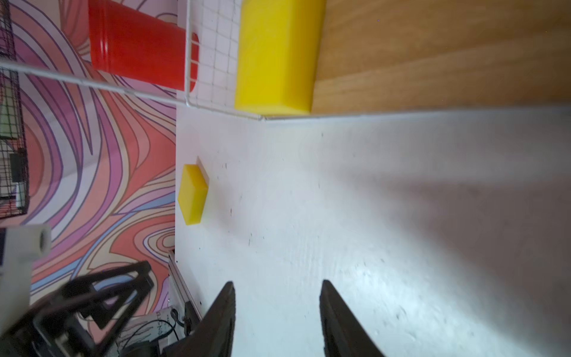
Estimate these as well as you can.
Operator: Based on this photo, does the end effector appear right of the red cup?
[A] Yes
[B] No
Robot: A
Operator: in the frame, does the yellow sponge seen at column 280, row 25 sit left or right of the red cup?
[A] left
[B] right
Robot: B
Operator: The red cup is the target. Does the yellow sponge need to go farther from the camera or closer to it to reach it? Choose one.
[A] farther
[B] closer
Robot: A
